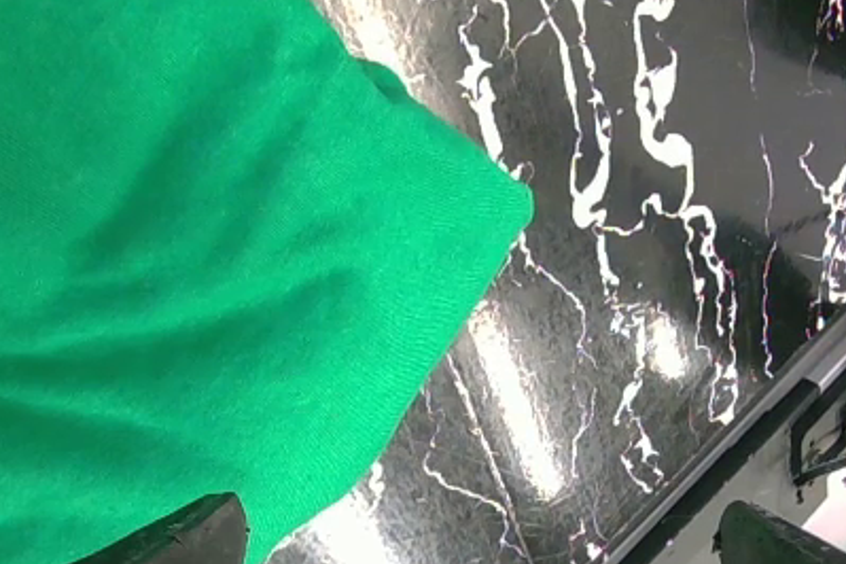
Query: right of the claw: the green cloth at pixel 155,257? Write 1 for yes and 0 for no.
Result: 0
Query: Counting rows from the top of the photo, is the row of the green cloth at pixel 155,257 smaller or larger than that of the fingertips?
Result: The row number is smaller for the green cloth at pixel 155,257.
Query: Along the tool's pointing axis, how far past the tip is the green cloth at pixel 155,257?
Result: 4.6 cm along the approach axis.
